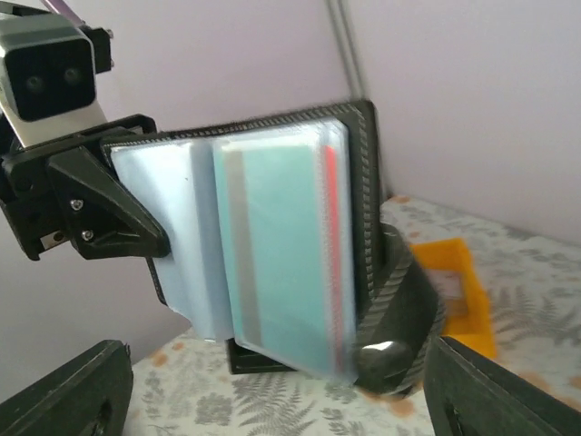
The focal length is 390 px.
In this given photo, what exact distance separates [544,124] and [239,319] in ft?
1.869

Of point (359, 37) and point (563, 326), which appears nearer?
point (563, 326)

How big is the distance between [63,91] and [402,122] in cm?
69.8

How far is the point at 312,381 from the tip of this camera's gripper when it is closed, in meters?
0.506

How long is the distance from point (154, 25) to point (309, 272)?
0.628 m

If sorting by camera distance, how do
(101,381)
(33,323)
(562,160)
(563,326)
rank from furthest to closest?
1. (33,323)
2. (562,160)
3. (563,326)
4. (101,381)

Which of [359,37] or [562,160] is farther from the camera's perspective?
[359,37]

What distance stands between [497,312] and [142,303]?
1.976 feet

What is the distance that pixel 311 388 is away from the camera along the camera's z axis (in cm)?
54.7

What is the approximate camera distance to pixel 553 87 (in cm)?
52.2

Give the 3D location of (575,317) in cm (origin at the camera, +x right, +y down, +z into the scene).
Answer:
(36.6, 12.8, 51.3)

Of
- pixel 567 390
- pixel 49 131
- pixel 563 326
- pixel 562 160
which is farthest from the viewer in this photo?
pixel 562 160

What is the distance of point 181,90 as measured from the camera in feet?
2.183

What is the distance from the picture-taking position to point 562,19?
473 mm

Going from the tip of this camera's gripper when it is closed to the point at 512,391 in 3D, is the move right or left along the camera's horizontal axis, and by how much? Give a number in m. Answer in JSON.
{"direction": "right", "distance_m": 0.040}

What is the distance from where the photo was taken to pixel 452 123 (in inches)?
27.21

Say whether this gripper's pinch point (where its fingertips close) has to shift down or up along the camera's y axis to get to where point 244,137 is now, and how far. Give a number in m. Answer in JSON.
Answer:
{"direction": "up", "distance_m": 0.064}

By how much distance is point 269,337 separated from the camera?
0.155m

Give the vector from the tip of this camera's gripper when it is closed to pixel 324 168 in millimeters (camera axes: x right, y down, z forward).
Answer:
(12, -50, 23)

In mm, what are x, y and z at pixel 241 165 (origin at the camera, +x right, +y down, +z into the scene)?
(-18, -19, 140)

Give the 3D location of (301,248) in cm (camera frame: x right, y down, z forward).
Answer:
(0.4, 1.0, 13.1)

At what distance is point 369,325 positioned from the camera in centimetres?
12.2

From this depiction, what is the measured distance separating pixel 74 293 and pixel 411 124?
27.65 inches

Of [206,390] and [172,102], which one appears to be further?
[172,102]

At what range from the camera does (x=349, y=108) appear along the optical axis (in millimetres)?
114

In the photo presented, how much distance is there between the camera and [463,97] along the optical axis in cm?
64.4

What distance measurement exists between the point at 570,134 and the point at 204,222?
1.856ft
